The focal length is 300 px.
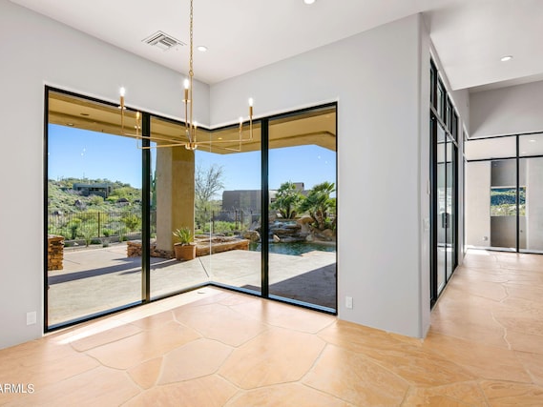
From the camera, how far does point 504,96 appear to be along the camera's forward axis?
24.2 feet

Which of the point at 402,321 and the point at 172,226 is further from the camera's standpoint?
the point at 172,226

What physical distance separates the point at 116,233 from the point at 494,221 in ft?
29.9

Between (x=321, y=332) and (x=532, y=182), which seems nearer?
(x=321, y=332)

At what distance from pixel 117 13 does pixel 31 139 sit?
1516 millimetres

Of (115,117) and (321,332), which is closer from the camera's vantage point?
(321,332)

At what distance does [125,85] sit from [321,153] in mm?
2597

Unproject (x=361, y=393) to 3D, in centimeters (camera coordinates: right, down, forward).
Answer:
(65, 137, 218)

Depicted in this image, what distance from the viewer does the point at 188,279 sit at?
4.80 m

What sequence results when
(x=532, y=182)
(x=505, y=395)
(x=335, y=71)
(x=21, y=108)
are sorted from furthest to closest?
1. (x=532, y=182)
2. (x=335, y=71)
3. (x=21, y=108)
4. (x=505, y=395)

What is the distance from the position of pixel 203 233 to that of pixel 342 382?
3.37 meters

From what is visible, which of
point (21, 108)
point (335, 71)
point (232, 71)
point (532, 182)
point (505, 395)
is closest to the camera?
point (505, 395)

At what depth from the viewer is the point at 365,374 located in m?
2.42

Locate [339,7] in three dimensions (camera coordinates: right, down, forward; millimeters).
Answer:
(656, -1904, 2921)

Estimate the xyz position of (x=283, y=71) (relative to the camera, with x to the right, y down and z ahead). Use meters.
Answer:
(0.16, -1.77, 4.02)

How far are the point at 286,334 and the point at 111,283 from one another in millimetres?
2341

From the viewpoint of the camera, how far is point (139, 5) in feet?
9.45

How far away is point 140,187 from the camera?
408cm

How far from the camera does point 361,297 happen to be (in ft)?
11.0

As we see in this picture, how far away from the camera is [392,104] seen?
315 cm

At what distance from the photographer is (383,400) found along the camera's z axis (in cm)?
210

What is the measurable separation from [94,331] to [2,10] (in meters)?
3.22

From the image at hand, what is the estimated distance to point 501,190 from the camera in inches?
320
